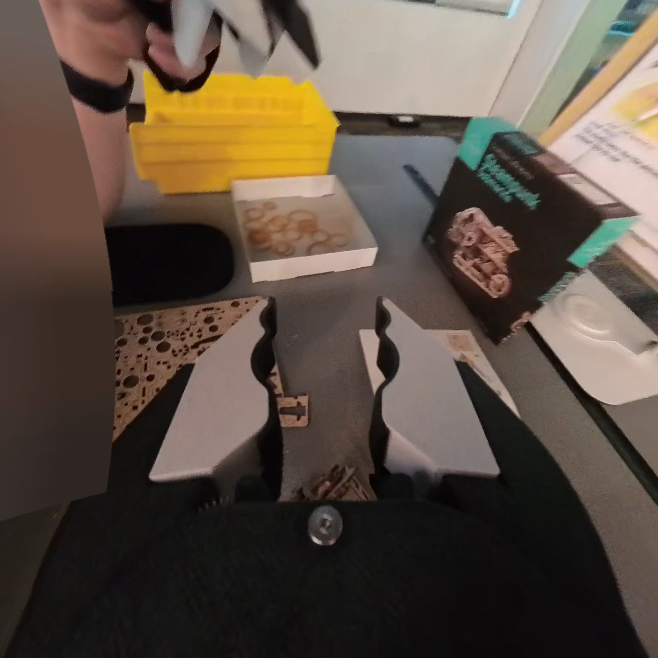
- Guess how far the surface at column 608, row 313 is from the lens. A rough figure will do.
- 39 centimetres
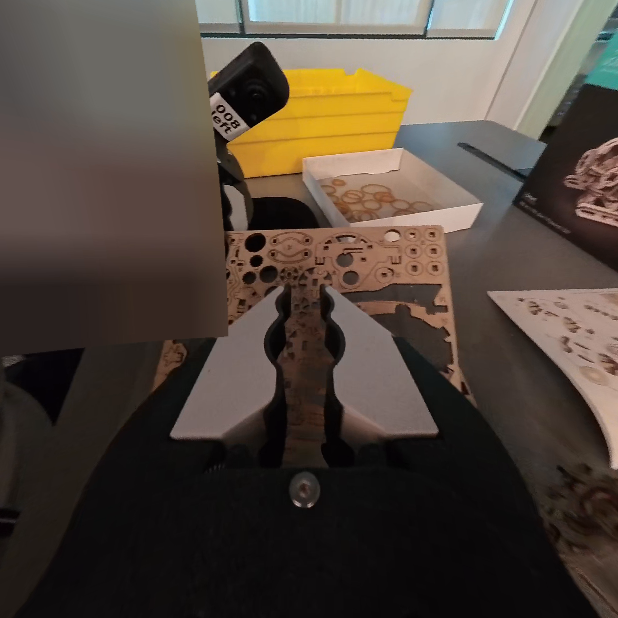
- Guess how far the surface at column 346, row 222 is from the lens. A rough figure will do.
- 27 centimetres
